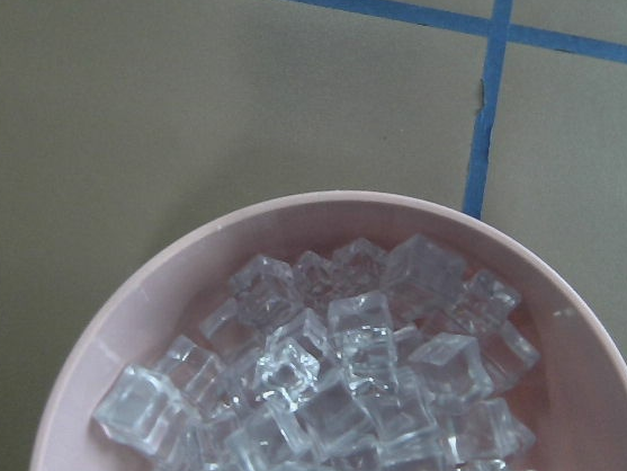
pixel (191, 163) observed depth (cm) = 26.6
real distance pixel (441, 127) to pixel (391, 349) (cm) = 12.7
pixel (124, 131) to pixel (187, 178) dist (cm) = 4.1
